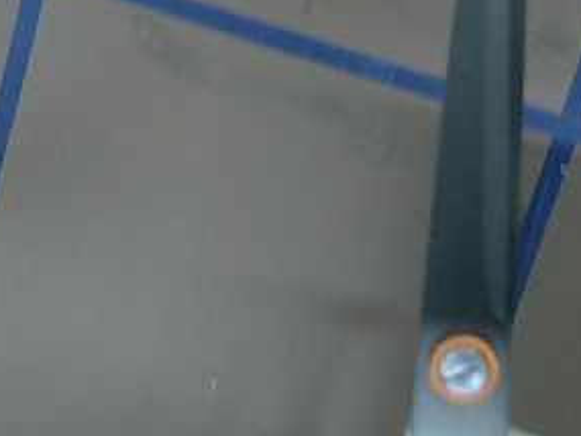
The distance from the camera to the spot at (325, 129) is 0.41 m.
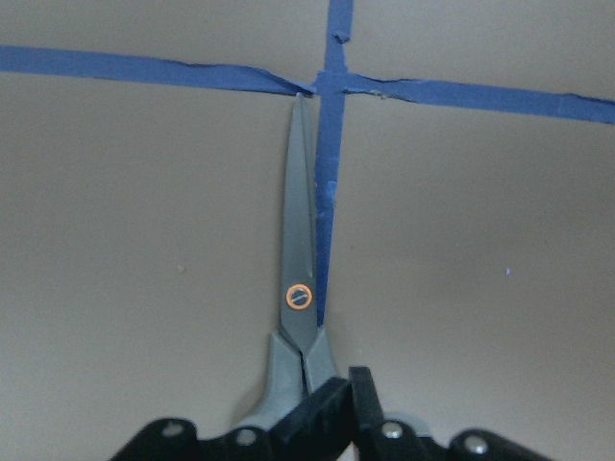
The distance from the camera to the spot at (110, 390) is 0.19 m.
